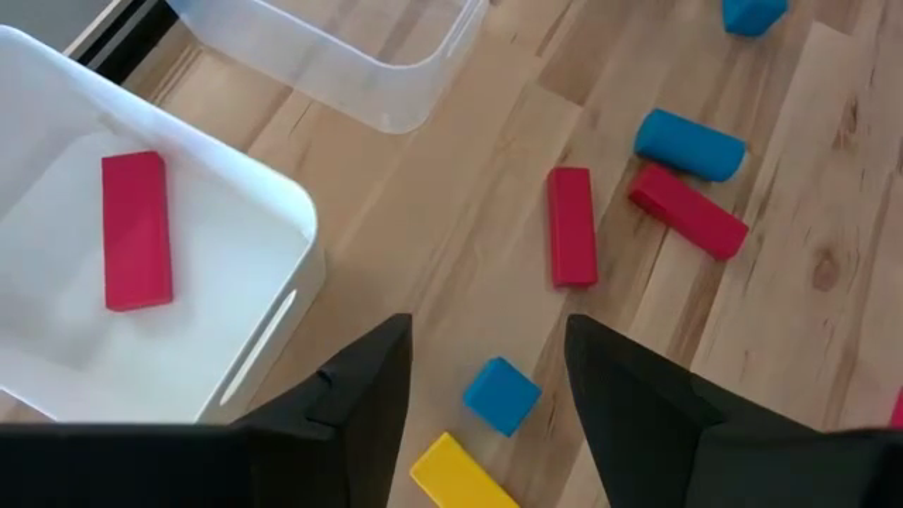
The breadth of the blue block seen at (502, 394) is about 3 cm.
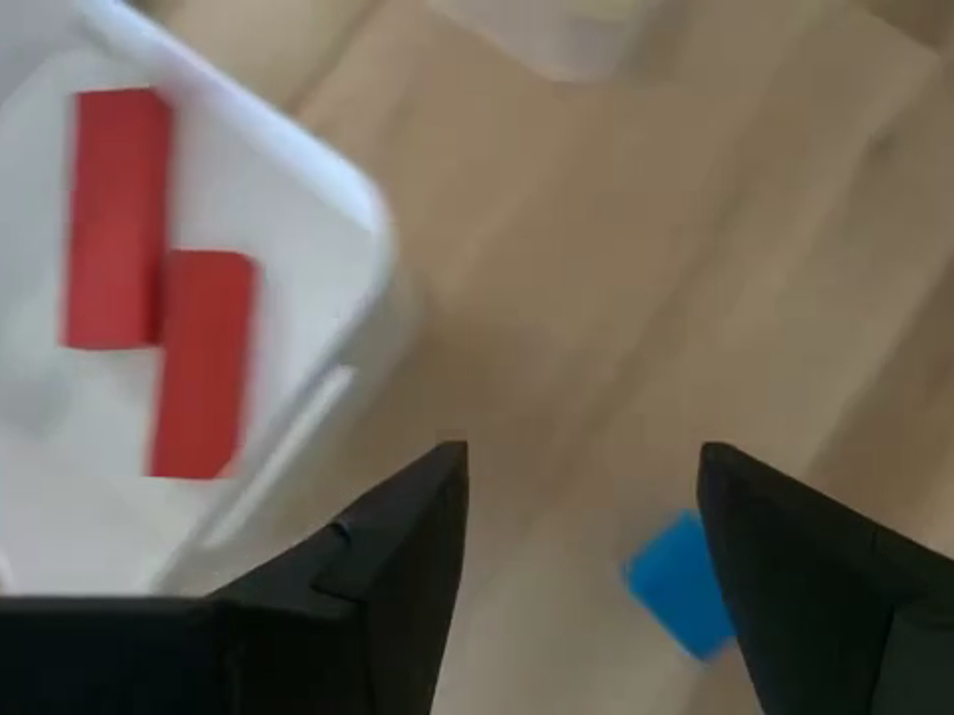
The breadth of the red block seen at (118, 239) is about 3 cm.
